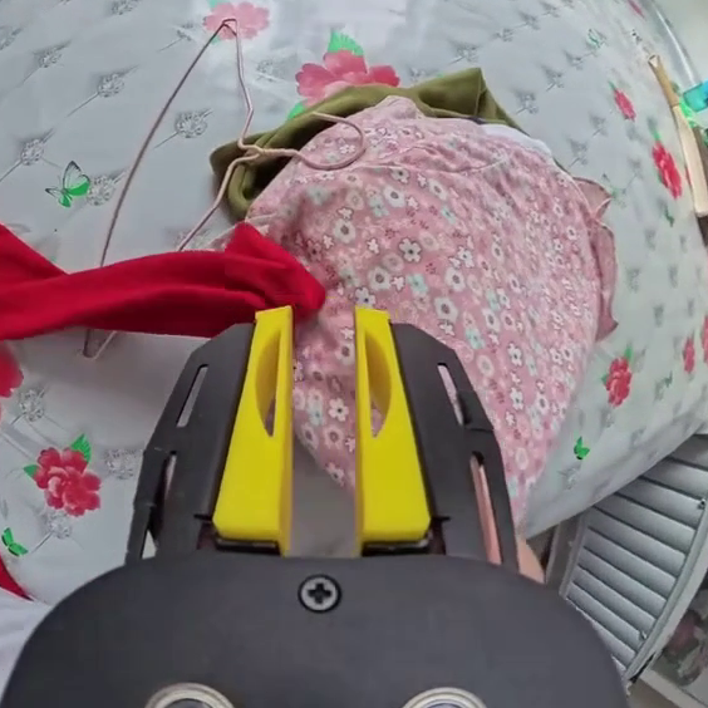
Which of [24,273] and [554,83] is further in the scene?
[554,83]

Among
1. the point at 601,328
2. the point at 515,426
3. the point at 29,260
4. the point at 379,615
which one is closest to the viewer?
the point at 379,615

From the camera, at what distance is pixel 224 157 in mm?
272

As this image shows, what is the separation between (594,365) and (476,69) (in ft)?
1.493

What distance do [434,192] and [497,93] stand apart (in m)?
0.366

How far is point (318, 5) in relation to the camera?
0.314 metres

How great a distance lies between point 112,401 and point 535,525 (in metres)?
0.607

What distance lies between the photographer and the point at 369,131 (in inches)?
9.16

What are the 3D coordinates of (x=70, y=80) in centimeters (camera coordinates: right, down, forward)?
(-31.6, -31.0, 23.5)

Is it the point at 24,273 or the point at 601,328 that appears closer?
the point at 24,273

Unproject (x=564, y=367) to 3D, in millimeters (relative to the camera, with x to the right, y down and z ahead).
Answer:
(156, 12, 240)

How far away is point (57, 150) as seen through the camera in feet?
0.801

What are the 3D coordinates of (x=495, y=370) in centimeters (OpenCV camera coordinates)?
(8.5, 1.1, 20.6)

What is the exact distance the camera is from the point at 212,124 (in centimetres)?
29.5

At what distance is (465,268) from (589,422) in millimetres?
452

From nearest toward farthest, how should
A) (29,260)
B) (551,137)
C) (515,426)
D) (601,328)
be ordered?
(515,426) → (29,260) → (601,328) → (551,137)

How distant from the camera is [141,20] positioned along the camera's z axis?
0.814 ft

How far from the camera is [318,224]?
202mm

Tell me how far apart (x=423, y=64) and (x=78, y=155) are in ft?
1.443

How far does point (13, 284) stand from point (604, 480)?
0.896 meters

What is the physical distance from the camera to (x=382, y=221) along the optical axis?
203mm

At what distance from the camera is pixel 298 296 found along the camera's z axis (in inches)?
7.93

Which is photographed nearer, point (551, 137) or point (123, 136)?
point (123, 136)
